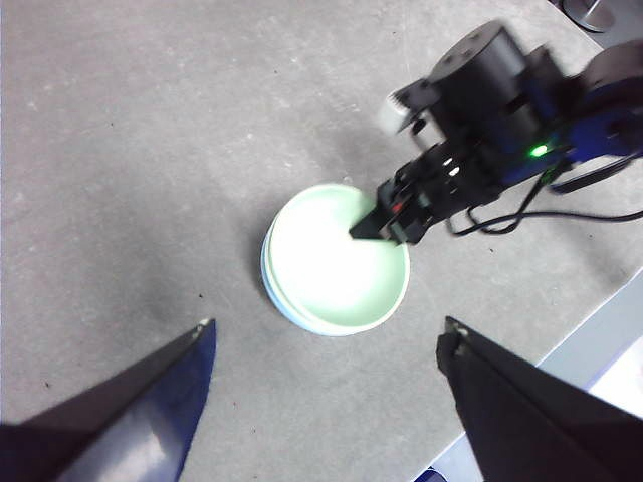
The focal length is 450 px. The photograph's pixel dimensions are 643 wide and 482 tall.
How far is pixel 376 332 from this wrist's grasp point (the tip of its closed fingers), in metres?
0.36

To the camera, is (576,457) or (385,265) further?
(385,265)

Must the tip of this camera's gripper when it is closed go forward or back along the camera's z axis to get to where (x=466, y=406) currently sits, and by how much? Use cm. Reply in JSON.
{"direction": "back", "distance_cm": 2.0}

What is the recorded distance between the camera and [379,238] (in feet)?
1.54

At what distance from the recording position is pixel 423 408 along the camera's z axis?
1.488ft

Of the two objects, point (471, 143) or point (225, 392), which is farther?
point (225, 392)

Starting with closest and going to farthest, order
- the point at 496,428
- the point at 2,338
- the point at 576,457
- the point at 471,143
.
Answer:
1. the point at 576,457
2. the point at 496,428
3. the point at 471,143
4. the point at 2,338

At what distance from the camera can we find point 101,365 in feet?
1.34

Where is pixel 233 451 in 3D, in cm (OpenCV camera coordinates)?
(-8.3, 18.2, 39.8)

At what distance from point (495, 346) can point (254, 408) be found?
1.153 feet

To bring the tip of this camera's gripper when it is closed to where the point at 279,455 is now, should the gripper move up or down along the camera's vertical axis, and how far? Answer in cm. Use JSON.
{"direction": "down", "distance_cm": 16.2}

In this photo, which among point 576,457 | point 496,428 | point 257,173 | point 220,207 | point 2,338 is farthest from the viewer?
point 257,173

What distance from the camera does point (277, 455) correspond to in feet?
1.32

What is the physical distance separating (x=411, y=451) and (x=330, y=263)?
0.20 meters

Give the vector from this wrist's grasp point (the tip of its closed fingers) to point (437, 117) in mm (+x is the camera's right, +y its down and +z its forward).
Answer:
(85, -123, 223)

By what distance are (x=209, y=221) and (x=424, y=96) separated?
0.893 feet

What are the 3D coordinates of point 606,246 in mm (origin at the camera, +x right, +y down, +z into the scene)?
(373, 7, 618)

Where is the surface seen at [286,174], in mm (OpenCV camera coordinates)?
(-52, -83, 559)

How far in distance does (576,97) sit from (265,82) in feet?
1.40

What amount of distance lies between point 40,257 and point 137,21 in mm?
368

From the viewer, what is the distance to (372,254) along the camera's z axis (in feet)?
1.56

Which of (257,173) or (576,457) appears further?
(257,173)

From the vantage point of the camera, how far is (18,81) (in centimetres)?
53.8

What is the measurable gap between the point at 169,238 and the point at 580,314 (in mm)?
485

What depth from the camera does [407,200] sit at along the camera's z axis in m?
0.42

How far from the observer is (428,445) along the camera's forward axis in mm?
437

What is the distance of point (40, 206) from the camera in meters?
0.47
